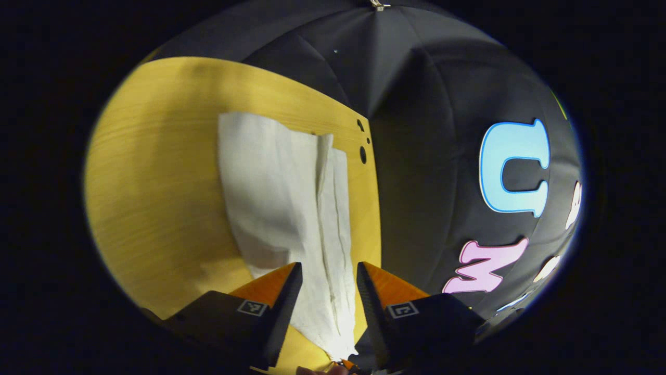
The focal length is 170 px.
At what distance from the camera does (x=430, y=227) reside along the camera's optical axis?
49.3 centimetres

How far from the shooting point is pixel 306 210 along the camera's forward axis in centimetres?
21.7

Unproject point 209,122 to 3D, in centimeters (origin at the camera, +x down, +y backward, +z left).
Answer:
(-6.9, -10.5, 10.9)

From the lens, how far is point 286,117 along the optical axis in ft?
0.649

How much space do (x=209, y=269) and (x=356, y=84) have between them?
24.74 inches

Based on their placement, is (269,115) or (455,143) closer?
(269,115)

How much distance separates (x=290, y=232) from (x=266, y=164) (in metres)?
0.092

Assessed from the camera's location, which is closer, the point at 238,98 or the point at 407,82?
the point at 238,98

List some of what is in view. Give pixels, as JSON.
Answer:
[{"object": "wooden table", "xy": [156, 183]}]

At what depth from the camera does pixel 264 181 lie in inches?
6.12

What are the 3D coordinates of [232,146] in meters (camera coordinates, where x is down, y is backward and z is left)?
(-0.046, -0.126, 0.090)

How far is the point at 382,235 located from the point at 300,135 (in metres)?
0.602

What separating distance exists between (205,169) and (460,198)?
563 mm

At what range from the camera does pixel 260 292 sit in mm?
80

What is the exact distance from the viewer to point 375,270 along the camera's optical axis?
0.395 feet

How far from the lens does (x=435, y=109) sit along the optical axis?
0.372 meters

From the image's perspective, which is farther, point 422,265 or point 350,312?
point 422,265

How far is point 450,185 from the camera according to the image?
0.409 meters
